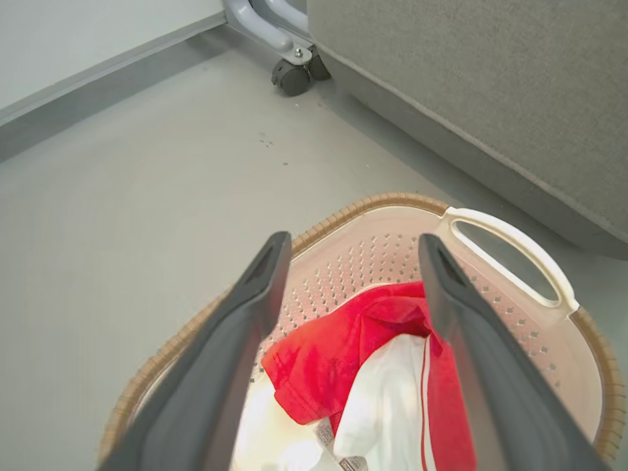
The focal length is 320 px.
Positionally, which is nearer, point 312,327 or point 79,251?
point 312,327

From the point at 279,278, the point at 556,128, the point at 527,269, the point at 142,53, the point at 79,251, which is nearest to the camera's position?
the point at 279,278

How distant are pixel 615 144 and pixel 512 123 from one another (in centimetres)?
8.6

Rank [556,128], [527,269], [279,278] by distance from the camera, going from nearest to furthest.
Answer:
[279,278] → [556,128] → [527,269]

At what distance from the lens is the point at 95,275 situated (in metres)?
0.414

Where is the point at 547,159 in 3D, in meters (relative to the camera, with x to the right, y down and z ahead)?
(0.223, -0.073, 0.282)

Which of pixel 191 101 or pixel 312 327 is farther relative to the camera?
pixel 191 101

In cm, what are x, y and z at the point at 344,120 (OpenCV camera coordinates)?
(5.2, -19.2, 52.9)

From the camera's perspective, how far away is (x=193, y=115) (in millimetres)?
549

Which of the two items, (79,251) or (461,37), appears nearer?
(461,37)

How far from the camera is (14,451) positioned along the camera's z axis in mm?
325

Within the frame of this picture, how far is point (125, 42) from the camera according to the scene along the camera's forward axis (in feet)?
1.666

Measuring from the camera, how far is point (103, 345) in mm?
372

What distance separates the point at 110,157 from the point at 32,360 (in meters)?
0.294

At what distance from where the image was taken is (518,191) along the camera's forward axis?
0.339 meters

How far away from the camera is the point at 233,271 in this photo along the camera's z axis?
1.332ft

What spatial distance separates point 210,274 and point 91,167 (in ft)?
0.895

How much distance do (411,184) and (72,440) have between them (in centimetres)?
48.5

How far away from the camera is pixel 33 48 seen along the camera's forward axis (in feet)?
1.431

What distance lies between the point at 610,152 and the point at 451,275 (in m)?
0.271

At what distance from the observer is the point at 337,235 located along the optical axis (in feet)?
0.858

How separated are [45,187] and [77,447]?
35.9cm

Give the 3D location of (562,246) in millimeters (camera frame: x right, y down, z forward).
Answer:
(330, 16, 393)
